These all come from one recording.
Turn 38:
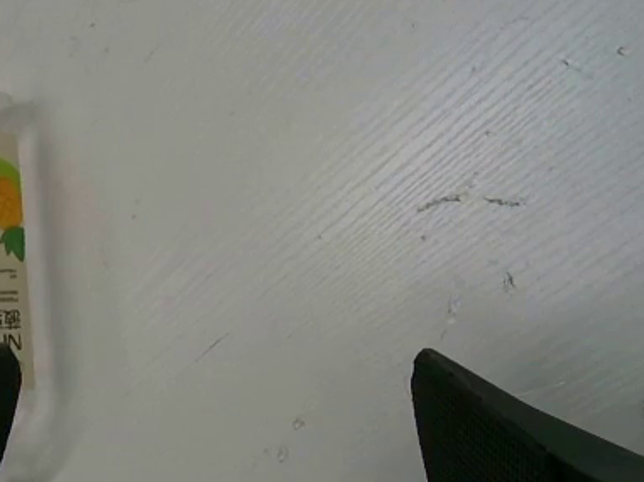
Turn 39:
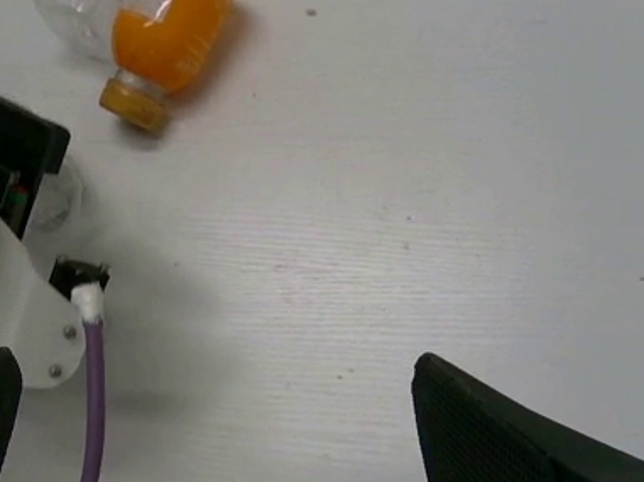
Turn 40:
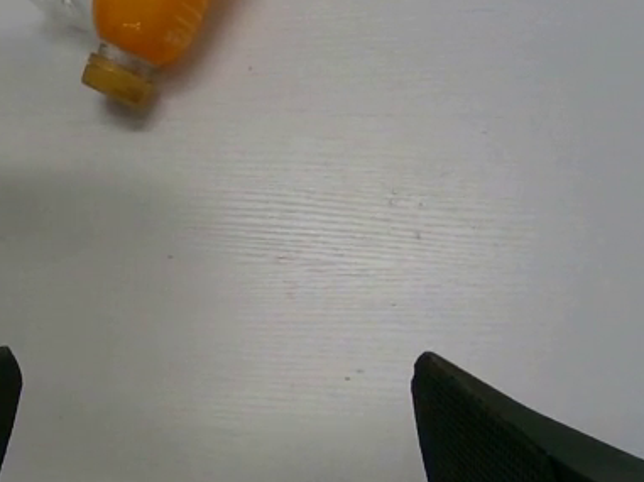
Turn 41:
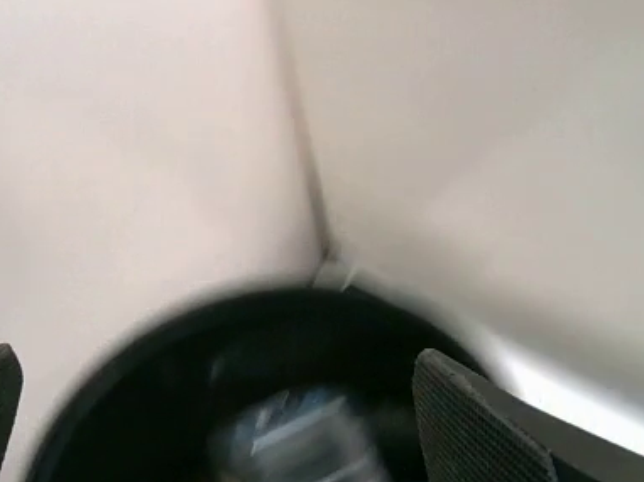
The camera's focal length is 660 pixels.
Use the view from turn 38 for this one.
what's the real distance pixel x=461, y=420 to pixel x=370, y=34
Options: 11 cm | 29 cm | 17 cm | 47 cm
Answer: 17 cm
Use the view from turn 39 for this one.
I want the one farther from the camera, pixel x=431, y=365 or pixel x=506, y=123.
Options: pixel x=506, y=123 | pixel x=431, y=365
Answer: pixel x=506, y=123
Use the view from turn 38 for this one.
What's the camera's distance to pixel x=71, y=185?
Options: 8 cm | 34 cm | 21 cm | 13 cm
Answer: 34 cm
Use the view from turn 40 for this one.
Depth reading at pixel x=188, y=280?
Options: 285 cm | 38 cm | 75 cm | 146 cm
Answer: 38 cm
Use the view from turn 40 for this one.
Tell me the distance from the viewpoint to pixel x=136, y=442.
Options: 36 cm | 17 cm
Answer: 36 cm
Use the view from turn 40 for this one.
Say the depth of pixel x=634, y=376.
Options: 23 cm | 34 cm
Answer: 34 cm
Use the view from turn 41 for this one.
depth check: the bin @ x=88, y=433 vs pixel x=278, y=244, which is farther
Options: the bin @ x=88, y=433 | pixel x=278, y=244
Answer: pixel x=278, y=244
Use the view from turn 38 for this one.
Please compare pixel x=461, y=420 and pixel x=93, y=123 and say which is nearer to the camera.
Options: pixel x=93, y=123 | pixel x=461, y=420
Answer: pixel x=461, y=420
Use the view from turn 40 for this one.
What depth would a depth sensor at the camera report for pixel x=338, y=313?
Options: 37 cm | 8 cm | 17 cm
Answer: 37 cm
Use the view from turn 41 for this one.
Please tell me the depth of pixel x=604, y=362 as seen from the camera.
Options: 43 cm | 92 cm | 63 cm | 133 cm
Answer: 63 cm
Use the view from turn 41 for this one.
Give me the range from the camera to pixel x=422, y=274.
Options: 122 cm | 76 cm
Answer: 76 cm
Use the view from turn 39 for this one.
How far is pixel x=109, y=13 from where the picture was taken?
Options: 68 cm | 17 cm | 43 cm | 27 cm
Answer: 43 cm
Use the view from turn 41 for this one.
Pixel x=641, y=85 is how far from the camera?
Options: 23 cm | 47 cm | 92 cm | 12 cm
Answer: 47 cm
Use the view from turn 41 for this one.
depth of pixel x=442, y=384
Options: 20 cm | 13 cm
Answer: 13 cm
